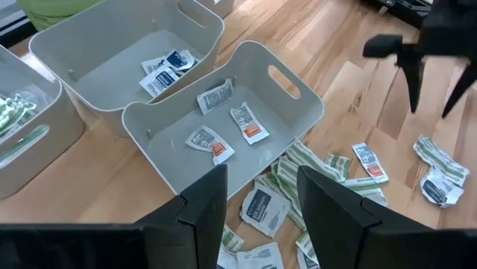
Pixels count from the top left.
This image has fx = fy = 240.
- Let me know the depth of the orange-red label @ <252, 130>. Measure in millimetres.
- 336 millimeters
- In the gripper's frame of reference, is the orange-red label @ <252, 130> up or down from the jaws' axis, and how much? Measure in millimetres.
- 52 millimeters down
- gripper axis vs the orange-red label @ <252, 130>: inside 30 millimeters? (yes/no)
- no
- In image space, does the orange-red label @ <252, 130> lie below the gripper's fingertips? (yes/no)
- no
